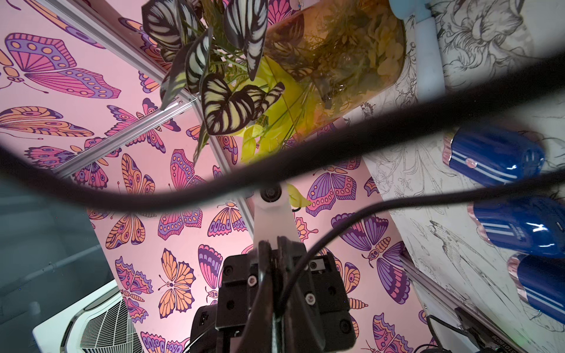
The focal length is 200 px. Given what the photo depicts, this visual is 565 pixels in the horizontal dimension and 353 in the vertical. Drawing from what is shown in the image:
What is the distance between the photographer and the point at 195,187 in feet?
0.33

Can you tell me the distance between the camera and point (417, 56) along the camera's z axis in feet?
0.70

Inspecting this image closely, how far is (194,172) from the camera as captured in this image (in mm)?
699

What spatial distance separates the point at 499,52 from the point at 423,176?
20.6 centimetres

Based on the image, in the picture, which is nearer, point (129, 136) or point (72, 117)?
point (72, 117)

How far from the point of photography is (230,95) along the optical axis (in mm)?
194

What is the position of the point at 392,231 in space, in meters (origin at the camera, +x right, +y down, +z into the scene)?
(0.372, 0.177, 0.643)

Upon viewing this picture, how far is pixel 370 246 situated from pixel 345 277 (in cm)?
12.8

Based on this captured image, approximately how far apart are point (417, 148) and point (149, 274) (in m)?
0.88

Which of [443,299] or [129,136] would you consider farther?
[129,136]

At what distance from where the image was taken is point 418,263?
1.704 ft

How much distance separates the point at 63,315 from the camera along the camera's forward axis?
145.6cm

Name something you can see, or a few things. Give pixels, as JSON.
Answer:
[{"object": "thin black cable", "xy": [214, 184]}]

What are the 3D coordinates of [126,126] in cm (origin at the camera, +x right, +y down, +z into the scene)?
(-51.3, -14.7, 67.7)

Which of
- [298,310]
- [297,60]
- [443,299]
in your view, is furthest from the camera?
[443,299]

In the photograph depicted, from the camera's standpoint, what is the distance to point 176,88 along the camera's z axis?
168mm

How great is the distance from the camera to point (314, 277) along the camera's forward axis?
0.17 metres

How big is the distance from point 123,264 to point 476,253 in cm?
98.3
